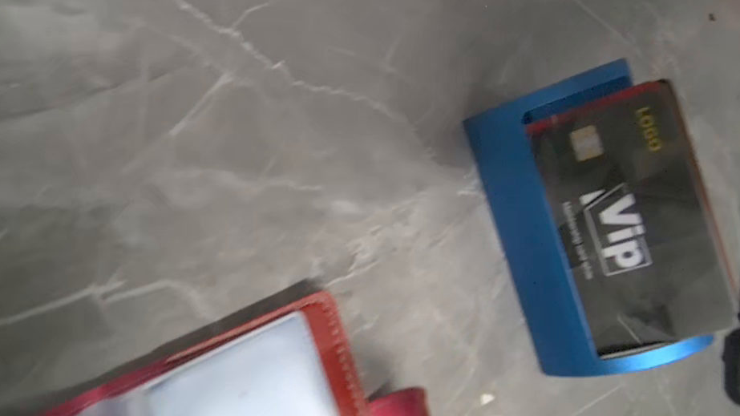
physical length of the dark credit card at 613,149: 8.7 cm
